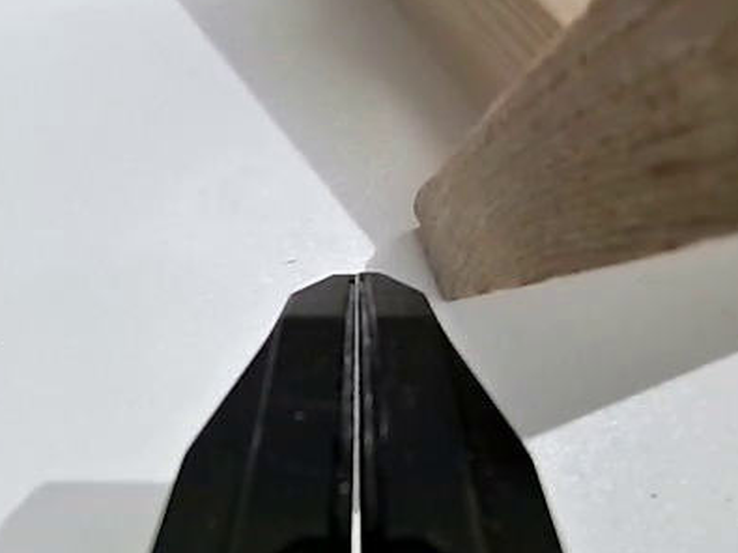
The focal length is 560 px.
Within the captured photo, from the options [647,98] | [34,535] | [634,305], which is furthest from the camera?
[634,305]

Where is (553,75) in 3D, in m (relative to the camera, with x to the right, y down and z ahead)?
(0.021, -0.023, 0.065)

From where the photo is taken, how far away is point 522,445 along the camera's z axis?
0.063m

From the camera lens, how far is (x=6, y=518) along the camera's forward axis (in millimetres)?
105

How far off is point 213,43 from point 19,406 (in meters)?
0.092

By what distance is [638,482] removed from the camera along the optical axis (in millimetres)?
117

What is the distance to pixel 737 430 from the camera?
0.400 ft

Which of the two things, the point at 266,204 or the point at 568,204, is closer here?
the point at 568,204

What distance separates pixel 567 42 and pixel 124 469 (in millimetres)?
104

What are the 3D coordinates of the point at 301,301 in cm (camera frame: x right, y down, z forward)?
(-1.0, 0.4, 8.3)

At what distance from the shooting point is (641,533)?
0.374 feet

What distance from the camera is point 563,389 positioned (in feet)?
0.396

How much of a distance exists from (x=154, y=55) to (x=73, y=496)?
10.0 centimetres

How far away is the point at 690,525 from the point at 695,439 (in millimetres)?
17

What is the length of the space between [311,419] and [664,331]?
0.095m

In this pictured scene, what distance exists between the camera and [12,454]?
10.8 cm

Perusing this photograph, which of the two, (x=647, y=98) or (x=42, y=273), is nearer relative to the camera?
(x=647, y=98)

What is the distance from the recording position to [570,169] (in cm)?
6.7

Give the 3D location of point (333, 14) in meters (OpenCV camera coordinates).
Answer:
(-0.009, -0.067, 0.144)

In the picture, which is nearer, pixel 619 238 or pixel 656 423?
pixel 619 238

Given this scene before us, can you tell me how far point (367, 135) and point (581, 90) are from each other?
0.078 meters

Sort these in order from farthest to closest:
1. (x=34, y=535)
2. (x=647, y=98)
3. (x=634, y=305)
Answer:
1. (x=634, y=305)
2. (x=34, y=535)
3. (x=647, y=98)

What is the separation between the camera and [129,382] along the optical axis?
113 millimetres
